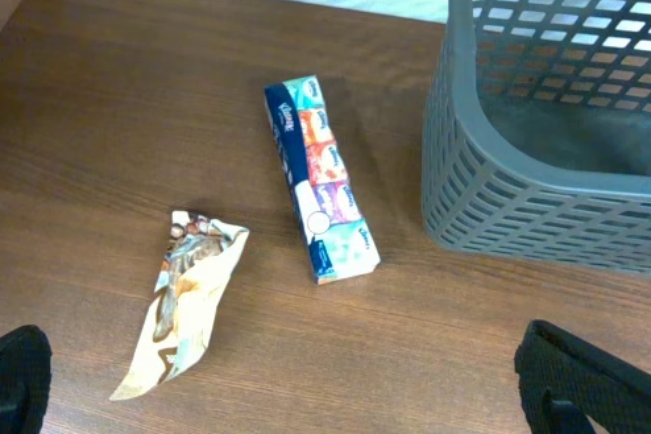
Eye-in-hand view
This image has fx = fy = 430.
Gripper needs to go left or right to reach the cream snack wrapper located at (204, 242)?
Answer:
Left.
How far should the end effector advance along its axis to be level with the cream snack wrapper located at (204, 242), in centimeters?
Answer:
33.9 centimeters.
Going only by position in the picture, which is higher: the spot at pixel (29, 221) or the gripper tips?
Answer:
The spot at pixel (29, 221).
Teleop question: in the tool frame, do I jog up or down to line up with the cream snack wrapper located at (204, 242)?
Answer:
Down.
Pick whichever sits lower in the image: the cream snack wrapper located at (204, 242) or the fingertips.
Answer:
The fingertips.
